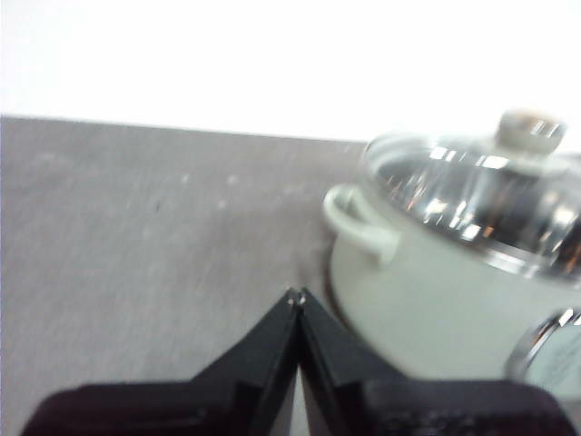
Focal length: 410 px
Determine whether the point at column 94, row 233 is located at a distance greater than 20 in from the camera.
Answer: No.
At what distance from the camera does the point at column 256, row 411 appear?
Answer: Roughly 2.7 in.
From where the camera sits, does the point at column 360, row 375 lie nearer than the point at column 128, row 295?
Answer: Yes.
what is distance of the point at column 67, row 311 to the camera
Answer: Roughly 13.2 in.
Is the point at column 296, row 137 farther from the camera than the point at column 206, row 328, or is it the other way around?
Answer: The point at column 296, row 137.
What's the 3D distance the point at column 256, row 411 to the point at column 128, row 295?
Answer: Roughly 12.8 in.
